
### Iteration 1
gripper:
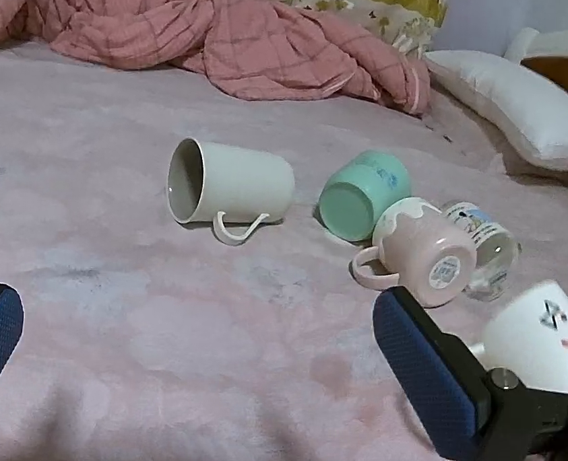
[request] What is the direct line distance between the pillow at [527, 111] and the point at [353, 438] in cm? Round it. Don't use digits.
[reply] ninety-four centimetres

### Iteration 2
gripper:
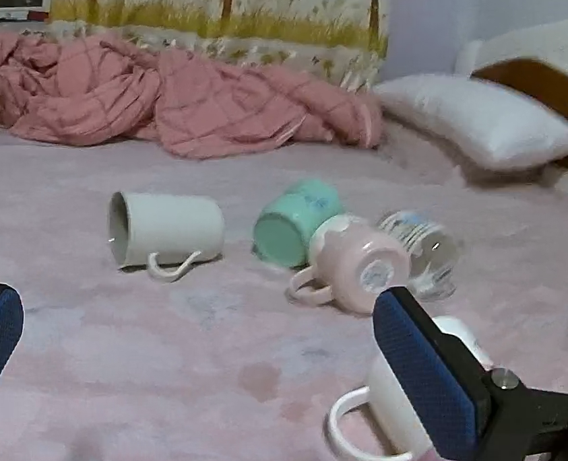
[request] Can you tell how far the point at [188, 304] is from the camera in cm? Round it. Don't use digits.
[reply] thirty-seven centimetres
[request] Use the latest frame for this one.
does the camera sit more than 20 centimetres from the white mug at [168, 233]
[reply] yes
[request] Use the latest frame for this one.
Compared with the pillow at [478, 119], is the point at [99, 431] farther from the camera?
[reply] no
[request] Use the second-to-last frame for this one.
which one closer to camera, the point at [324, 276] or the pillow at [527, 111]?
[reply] the point at [324, 276]
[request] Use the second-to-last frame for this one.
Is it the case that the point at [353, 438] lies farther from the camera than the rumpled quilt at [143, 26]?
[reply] no
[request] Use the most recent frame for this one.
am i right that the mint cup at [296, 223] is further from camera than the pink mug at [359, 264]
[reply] yes
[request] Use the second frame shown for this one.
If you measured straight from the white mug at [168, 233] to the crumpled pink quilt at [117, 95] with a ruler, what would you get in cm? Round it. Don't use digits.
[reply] seventy centimetres
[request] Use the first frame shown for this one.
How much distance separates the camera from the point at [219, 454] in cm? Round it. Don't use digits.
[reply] nineteen centimetres
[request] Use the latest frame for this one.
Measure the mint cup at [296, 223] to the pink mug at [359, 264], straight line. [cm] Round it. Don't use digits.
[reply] ten centimetres
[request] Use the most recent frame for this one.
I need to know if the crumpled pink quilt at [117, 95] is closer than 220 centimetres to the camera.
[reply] yes
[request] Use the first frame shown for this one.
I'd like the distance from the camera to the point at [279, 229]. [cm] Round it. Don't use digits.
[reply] forty-four centimetres
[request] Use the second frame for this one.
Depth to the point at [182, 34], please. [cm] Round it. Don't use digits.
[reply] one hundred twenty-two centimetres
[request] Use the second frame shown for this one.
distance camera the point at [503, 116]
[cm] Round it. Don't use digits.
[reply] ninety-one centimetres
